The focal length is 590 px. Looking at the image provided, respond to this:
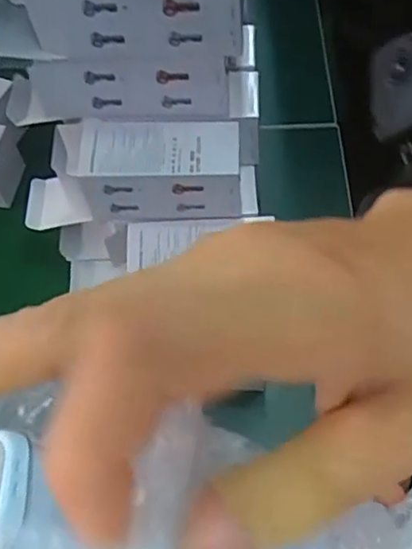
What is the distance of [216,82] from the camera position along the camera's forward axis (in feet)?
1.96

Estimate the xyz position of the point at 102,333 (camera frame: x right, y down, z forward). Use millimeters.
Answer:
(-18, 11, 107)

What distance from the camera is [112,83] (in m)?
0.61

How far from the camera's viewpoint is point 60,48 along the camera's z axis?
1.907ft

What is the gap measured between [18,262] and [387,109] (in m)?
0.66

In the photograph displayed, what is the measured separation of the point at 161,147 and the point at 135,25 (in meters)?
0.11

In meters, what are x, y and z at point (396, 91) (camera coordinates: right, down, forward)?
(0.063, -0.059, 0.197)

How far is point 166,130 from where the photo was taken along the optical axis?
0.63 metres

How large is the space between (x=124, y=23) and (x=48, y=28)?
7.2 centimetres

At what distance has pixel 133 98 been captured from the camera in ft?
2.03

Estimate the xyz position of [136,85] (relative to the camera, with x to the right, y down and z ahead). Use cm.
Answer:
(-6.4, -17.9, 60.4)

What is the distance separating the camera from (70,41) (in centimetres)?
57.3

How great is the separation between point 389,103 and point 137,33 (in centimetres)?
40.3

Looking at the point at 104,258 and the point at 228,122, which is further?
the point at 104,258

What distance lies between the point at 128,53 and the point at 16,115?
0.15 metres

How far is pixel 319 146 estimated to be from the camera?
819 mm

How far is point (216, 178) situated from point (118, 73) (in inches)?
5.24

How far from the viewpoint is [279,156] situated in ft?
2.72

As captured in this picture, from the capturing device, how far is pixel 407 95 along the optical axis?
19.5cm
